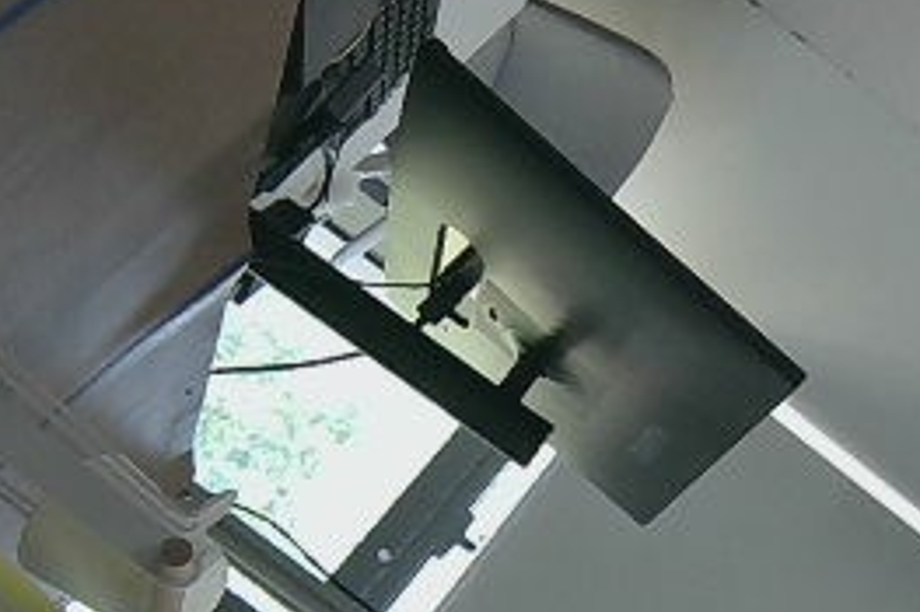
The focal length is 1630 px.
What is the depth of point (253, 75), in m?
0.882
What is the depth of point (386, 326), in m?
1.226
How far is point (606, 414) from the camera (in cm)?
126.1
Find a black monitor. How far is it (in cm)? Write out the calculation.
Position in the image: (557, 323)
Endpoints: (389, 194), (699, 472)
Span in the image = sqrt((699 - 389)^2 + (472 - 194)^2) = 416 px
Physical span ≈ 31.1 cm
Depth = focal length * physical span / span in the image = 1630 * 31.1 / 416 = 121.9 cm
